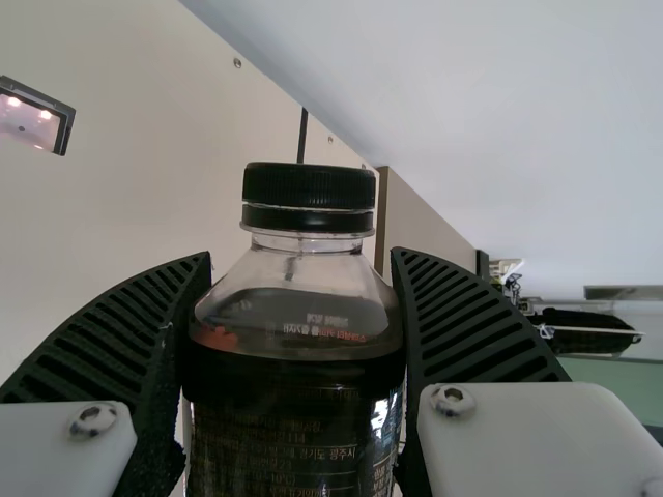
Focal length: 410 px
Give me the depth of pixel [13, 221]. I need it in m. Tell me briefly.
The z-distance from the camera to pixel [13, 221] is 0.344 m.
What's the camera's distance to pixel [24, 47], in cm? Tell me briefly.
Relative to the camera, pixel [24, 47] sits at a depth of 35.2 cm.
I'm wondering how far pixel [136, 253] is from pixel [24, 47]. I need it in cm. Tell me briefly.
Pixel [24, 47] and pixel [136, 253] are 21.0 cm apart.
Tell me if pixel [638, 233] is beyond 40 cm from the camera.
Yes
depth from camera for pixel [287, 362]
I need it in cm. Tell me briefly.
In this image, the depth of pixel [287, 362] is roughly 8.7 cm.
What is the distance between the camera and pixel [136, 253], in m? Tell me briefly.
Along the camera's viewing axis, pixel [136, 253] is 0.436 m out.
